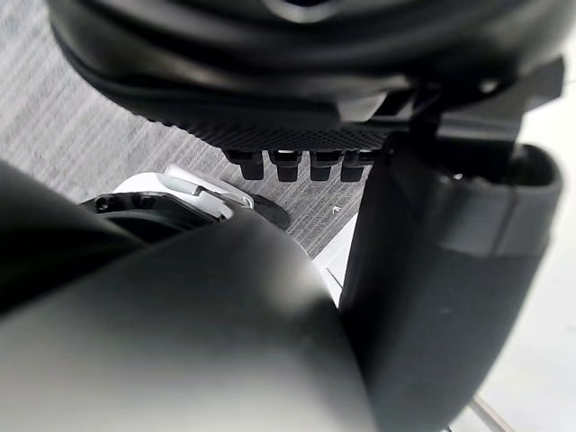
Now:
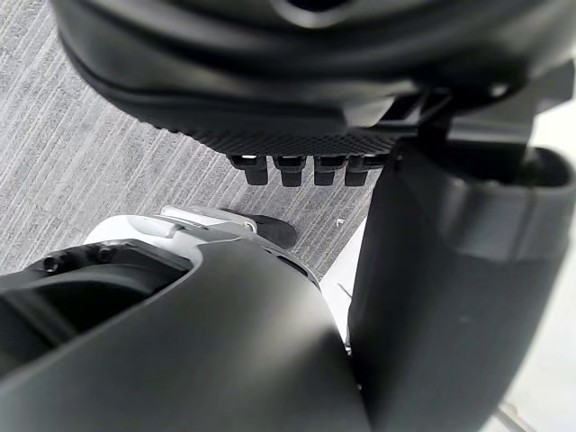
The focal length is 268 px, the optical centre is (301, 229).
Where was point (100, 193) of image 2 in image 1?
[102, 151]
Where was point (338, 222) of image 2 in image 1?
[334, 210]
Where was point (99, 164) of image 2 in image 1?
[103, 122]
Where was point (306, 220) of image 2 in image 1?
[303, 203]
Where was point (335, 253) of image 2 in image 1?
[327, 239]
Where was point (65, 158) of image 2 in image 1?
[69, 112]
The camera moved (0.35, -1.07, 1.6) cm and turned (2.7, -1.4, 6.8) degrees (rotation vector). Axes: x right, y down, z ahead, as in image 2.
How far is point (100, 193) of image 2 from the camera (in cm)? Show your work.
Same point in image 1: (102, 151)
Lens distortion: small
With the camera's turn undone = (102, 151) rotated by (-2.7, 1.4, -6.8) degrees = (107, 189)
Parallax in x = 107 - 100 = 7 px, too small to triangulate
Estimated depth ≈ 57.9 cm
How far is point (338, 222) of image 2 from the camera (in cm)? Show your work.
Same point in image 1: (334, 210)
Lens distortion: small
With the camera's turn undone = (334, 210) rotated by (-2.7, 1.4, -6.8) degrees = (339, 218)
Parallax in y = 218 - 222 = -4 px, too small to triangulate
Estimated depth ≈ 63.2 cm
